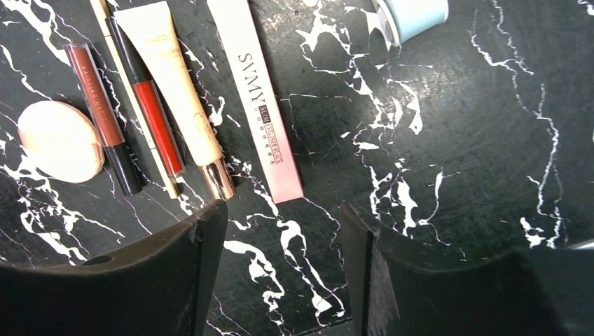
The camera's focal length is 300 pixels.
1. What direction, left or right, puts the gripper in line with the red pencil at (151,113)?
left
2. left or right of the jaws: the dark pencil at (132,53)
left
3. Is the round peach compact at (59,139) at a distance of less than 5 inches from the tips of the gripper fingers? (yes/no)
no
4. Quick one: fingertip distance to the pink tube at (256,97) in inches? Leave out the unit.
2.8
5. How far is the tan stick at (136,99) displaced sideways from the gripper fingers in inches?
left: 3.8
6. Would the gripper still be short of the dark pencil at (132,53) after advancing 6 inches in the direction it points? (yes/no)
no
